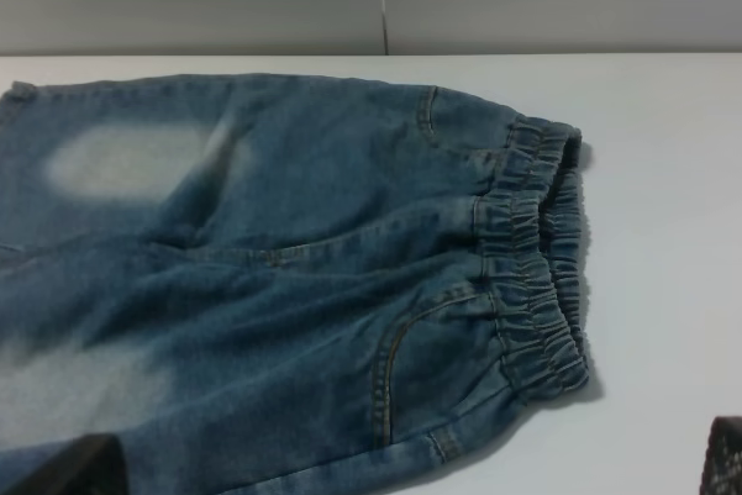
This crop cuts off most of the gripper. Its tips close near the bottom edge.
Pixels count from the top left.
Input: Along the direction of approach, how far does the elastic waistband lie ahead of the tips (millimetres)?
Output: approximately 329 millimetres
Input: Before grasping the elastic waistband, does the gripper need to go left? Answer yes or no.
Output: no
